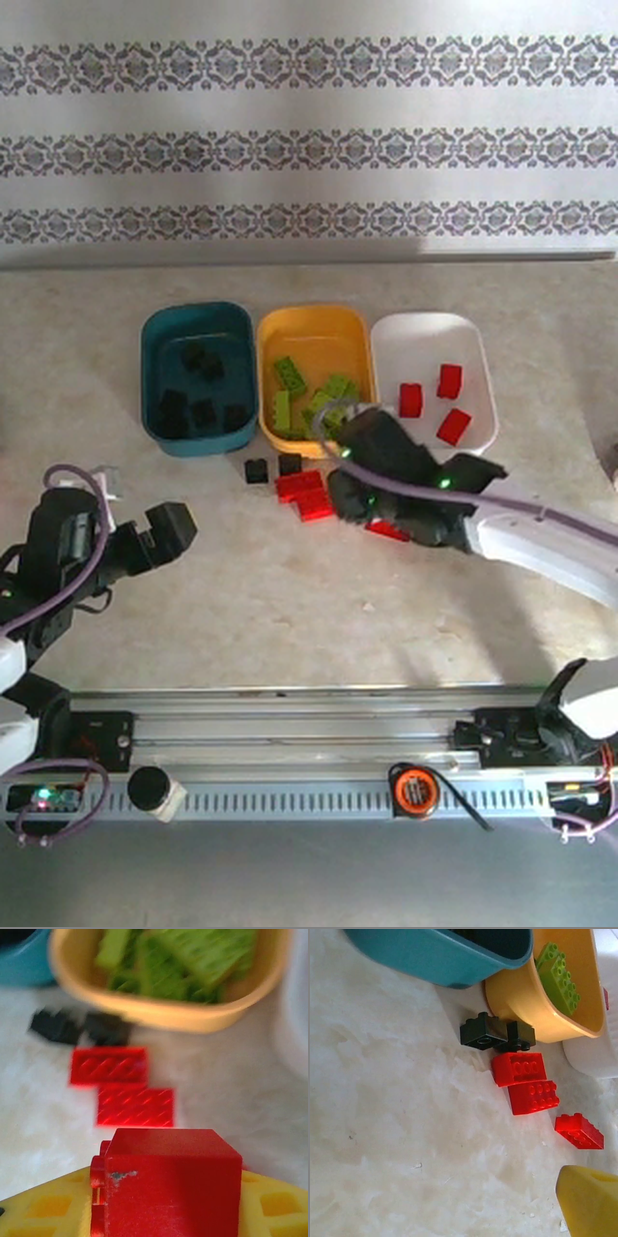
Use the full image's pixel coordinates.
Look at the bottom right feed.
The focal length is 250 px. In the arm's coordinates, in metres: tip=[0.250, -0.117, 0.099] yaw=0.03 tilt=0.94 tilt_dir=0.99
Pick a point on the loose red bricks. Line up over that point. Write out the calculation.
Loose red bricks: at (518, 1068)
Where the gripper would land: (346, 1167)
Offset right in the picture ≈ 0.157 m
Offset up in the picture ≈ 0.093 m
Picture right, in the arm's axes = (cos(yaw), sin(yaw)) = (cos(0.03), sin(0.03)) = (1.000, 0.030)
Picture up, in the arm's axes = (-sin(yaw), cos(yaw)) = (-0.030, 1.000)
Move = offset right * picture right + offset up * picture up = 0.157 * (1.000, 0.030) + 0.093 * (-0.030, 1.000) = (0.154, 0.098) m
New position = tip + move = (0.250, -0.117) + (0.154, 0.098) = (0.404, -0.019) m
Distance to move = sqrt(0.154^2 + 0.098^2) = 0.183 m
Lined up before the move (within 0.02 m)? 0.183 >= 0.02, so no
